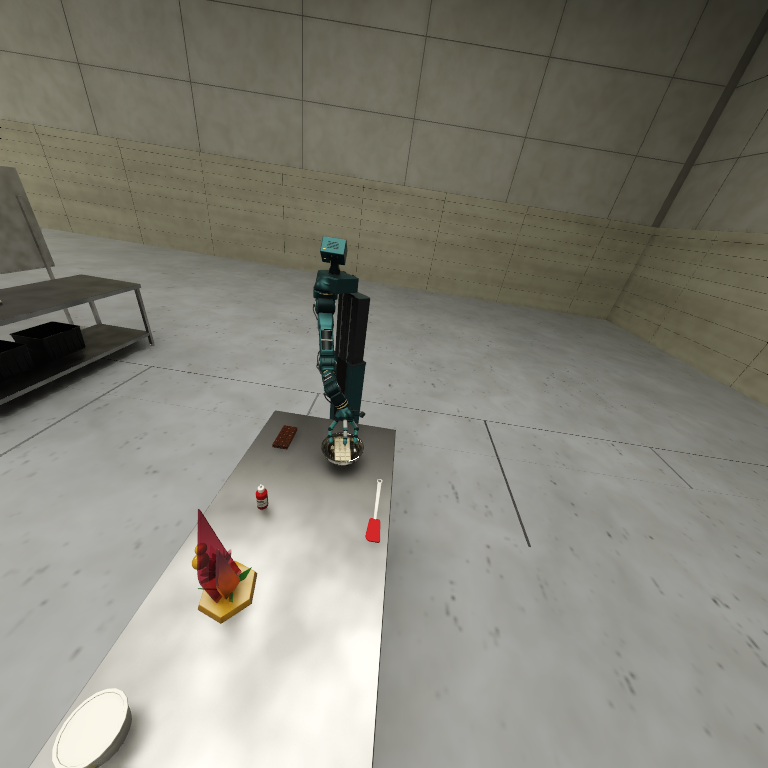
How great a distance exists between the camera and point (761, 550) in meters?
2.372

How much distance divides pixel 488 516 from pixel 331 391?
1.740 m

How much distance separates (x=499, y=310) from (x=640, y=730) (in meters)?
7.875

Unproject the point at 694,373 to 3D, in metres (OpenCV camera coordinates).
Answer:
(6.208, -0.210, 5.862)

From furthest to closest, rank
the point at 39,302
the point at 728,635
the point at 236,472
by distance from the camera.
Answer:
the point at 39,302 > the point at 728,635 > the point at 236,472

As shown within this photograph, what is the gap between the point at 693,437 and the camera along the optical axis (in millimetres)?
3736

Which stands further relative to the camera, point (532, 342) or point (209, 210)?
point (209, 210)

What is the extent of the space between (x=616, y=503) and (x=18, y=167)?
1513.3 cm

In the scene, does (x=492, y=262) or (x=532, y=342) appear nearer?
(x=532, y=342)

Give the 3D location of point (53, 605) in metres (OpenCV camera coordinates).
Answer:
(-1.655, 1.109, 1.468)

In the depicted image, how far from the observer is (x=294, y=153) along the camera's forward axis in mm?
7636

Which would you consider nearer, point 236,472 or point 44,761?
point 44,761

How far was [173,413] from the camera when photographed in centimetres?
277.1

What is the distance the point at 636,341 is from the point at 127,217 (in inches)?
565.04

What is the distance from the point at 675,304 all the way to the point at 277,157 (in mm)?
10457

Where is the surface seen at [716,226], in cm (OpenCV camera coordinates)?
(722.2, -342.1, 636.8)

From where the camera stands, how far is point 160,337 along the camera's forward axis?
13.165 ft

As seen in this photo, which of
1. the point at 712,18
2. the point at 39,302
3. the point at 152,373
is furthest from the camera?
the point at 712,18

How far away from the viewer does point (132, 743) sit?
2.080ft

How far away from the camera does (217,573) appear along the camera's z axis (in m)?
0.778

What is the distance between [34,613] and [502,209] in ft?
32.063

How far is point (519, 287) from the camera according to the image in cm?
867.2

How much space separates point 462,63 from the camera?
21.577ft
